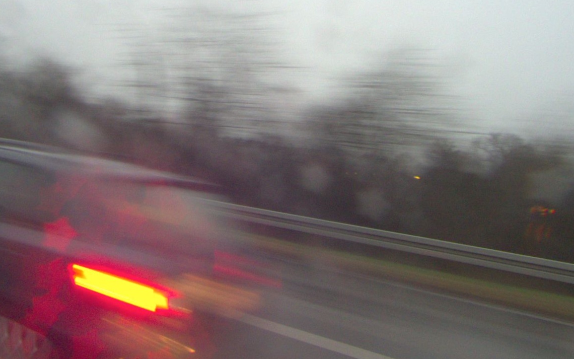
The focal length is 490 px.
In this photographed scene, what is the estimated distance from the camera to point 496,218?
1712 cm

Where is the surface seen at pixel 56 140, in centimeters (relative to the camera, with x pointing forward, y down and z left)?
(2259, -184, 1121)

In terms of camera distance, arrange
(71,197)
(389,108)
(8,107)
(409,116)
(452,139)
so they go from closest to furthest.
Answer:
(71,197)
(452,139)
(389,108)
(409,116)
(8,107)

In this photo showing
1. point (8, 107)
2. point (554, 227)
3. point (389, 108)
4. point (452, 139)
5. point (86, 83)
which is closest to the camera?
point (554, 227)

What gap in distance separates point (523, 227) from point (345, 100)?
23.9 feet

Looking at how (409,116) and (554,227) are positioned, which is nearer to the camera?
(554,227)

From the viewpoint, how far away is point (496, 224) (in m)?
16.5

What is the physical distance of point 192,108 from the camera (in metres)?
20.1

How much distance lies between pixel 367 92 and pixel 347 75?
3.90 feet

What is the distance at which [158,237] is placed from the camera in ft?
7.73

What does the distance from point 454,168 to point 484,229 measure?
208cm

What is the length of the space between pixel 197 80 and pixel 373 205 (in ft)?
25.3

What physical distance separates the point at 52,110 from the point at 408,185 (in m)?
18.7

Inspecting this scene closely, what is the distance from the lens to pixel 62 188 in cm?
271

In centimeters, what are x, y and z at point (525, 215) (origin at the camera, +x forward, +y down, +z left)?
(1674, 109, -743)

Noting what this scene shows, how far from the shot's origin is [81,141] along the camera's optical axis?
22.0 meters

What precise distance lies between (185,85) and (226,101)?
1.95 metres

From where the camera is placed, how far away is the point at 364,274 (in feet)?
29.6

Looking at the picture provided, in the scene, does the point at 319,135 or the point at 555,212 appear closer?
the point at 555,212

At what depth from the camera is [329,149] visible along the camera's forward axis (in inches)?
766

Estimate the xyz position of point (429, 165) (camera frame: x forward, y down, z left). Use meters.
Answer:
(17.50, -0.46, -4.76)

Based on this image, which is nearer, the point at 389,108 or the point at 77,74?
the point at 389,108

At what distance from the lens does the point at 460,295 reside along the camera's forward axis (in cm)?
841
